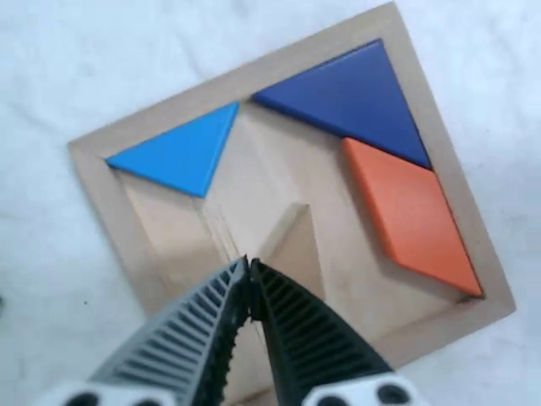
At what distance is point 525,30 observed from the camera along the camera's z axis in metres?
0.143

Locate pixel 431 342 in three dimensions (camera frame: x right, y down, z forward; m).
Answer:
(0.060, 0.051, 0.142)

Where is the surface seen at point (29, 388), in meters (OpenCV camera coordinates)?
(-0.088, 0.067, 0.138)

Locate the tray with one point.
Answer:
(313, 52)

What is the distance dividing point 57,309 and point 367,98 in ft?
0.435

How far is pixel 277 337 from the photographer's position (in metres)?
0.092

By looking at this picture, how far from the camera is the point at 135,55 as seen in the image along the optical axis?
13.5cm

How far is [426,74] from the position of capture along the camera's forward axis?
142 millimetres

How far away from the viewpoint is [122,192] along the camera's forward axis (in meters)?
0.134

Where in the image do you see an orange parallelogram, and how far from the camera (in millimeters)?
[414, 216], 136 millimeters

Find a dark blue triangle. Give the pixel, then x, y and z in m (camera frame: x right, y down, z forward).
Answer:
(351, 96), at (0.028, -0.037, 0.132)

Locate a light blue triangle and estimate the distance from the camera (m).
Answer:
(178, 156), 0.131 m

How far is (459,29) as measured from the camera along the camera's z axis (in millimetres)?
141

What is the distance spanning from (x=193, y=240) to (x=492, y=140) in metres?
0.118

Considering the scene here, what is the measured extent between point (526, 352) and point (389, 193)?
87mm

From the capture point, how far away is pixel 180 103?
5.15 inches

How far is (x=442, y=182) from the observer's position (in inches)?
5.34

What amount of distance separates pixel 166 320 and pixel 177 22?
0.335 ft
